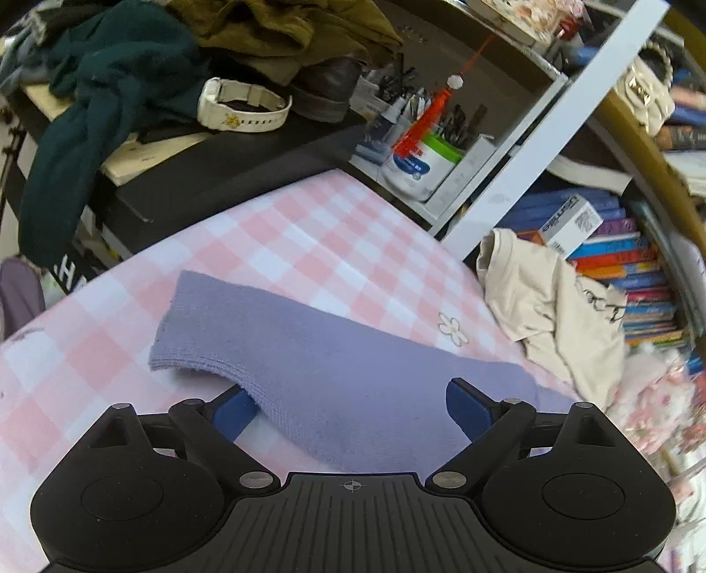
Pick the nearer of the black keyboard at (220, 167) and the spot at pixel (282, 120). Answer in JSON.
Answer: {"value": "black keyboard at (220, 167)"}
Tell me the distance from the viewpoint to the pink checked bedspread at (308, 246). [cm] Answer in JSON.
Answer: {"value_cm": 25.9}
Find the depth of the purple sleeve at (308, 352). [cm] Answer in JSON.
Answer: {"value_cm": 18.6}
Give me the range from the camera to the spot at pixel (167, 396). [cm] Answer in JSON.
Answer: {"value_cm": 12.9}
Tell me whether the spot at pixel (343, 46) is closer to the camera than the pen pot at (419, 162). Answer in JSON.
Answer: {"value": true}
